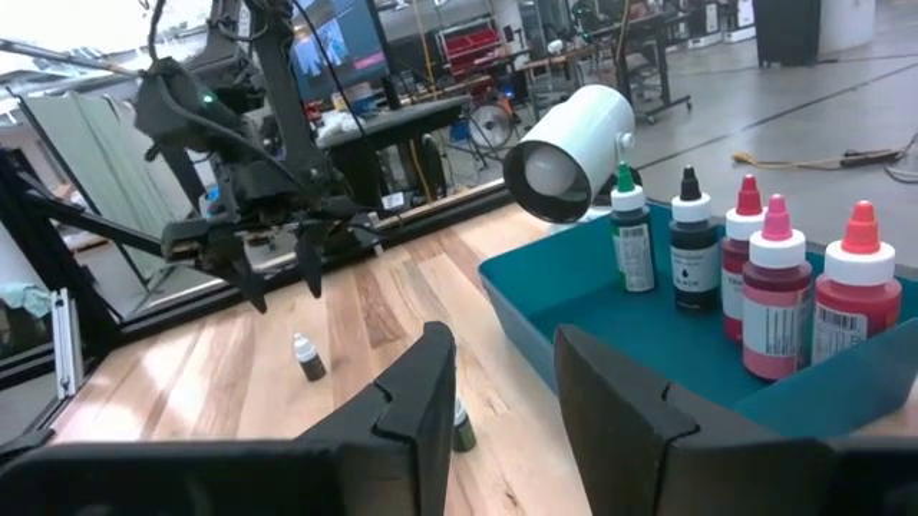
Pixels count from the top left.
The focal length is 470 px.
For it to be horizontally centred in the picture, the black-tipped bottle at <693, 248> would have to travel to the left.
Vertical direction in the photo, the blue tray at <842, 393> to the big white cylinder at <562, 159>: up.
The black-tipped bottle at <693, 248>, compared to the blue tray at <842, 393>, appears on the left side in the image.
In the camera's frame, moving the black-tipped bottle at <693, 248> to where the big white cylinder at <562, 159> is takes 6.6 cm left, 10.3 cm up and 16.1 cm forward.
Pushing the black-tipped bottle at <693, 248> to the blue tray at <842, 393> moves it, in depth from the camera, closer
